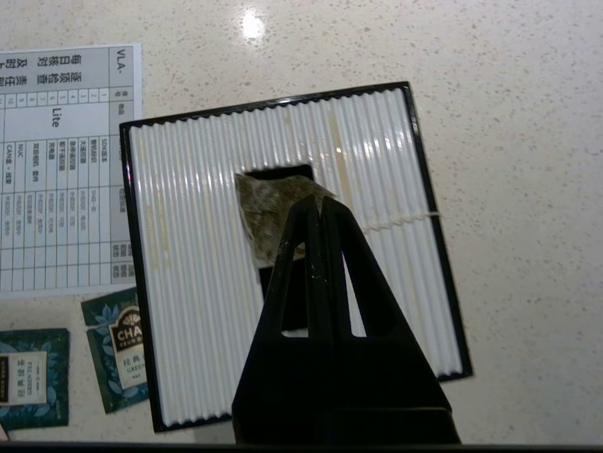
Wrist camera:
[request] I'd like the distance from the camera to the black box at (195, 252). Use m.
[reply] The black box at (195, 252) sits about 0.175 meters away.
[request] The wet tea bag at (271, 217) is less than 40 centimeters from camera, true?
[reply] yes
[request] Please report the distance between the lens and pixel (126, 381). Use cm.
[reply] Its depth is about 30.2 centimeters.
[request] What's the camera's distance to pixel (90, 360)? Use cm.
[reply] Pixel (90, 360) sits about 30.9 centimeters away.
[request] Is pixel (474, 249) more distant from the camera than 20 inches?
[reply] no
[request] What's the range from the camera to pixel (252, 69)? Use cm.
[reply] I'd estimate 35.3 centimeters.
